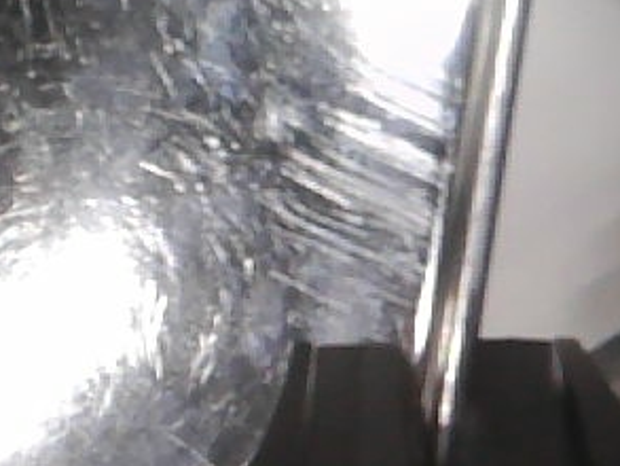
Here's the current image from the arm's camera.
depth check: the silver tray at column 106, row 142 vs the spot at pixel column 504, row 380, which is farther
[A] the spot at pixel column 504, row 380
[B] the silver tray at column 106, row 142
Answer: [B] the silver tray at column 106, row 142
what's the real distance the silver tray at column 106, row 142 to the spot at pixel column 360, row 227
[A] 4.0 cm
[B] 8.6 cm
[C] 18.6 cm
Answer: [A] 4.0 cm
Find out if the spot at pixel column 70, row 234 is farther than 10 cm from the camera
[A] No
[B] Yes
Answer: [B] Yes
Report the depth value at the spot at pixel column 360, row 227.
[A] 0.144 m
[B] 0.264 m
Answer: [A] 0.144 m
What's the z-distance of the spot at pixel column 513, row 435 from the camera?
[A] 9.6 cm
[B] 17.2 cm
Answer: [A] 9.6 cm
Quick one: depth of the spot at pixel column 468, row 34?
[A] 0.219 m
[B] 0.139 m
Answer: [B] 0.139 m
